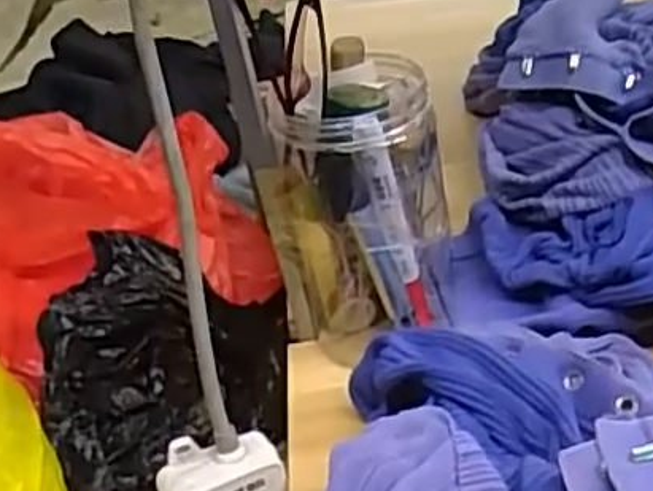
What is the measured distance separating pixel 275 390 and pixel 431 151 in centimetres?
20.7

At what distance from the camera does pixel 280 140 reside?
1.701ft

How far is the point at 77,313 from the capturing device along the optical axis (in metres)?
0.70

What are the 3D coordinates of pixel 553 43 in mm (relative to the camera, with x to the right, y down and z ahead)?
(143, -127, 634)

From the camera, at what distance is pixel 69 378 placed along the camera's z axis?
2.289 ft

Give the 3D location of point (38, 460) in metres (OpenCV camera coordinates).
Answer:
(-0.174, 0.131, 0.652)

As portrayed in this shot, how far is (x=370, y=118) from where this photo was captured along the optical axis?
1.608 ft

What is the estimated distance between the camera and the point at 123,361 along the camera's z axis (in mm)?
689

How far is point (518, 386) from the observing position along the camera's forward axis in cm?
46.8

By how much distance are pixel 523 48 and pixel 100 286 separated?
32.7 centimetres

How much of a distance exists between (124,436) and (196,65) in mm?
590

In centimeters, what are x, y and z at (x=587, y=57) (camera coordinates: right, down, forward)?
(15.9, -11.4, 61.3)

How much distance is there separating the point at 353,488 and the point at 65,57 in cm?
83.0

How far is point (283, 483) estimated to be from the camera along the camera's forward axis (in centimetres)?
51.4

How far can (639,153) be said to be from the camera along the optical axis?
0.58 metres

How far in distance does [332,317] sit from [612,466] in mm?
230

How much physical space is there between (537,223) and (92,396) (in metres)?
0.32

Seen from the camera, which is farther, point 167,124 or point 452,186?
point 452,186

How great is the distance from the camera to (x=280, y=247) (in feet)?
1.80
